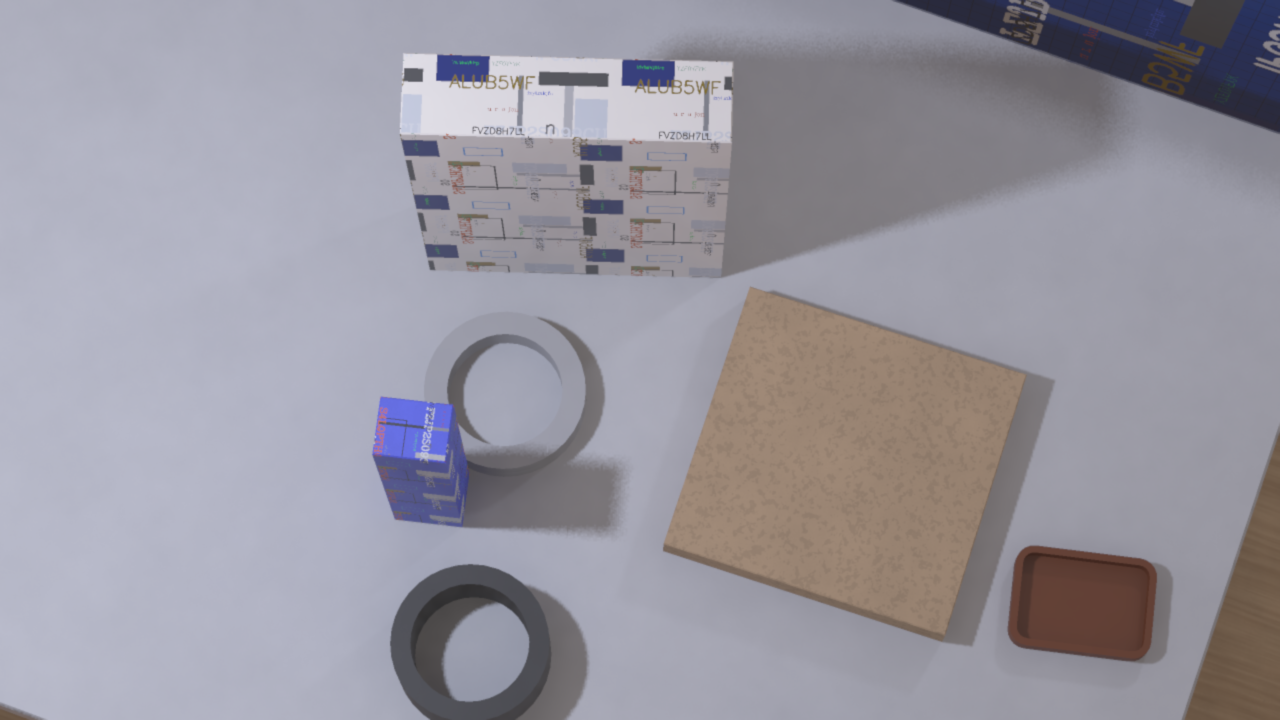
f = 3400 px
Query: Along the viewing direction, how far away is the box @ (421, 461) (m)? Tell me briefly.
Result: The camera depth at the box @ (421, 461) is 2.05 metres.
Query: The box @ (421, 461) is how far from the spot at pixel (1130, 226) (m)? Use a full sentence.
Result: The vector from the spot at pixel (1130, 226) to the box @ (421, 461) has a length of 0.54 metres.
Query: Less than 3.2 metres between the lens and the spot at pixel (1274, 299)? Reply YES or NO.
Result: YES
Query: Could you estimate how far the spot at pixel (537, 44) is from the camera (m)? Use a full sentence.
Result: The spot at pixel (537, 44) is at a depth of 2.32 metres.
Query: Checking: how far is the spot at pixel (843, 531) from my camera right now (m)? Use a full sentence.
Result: The distance from the camera to the spot at pixel (843, 531) is 2.21 metres.
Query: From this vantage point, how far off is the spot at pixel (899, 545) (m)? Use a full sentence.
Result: The spot at pixel (899, 545) lies at roughly 2.21 metres from the camera.
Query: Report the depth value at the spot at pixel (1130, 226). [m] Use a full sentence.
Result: The distance from the camera to the spot at pixel (1130, 226) is 2.29 metres.
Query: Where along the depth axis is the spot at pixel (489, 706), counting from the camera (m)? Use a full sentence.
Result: Measured from the camera, the spot at pixel (489, 706) is 2.16 metres away.
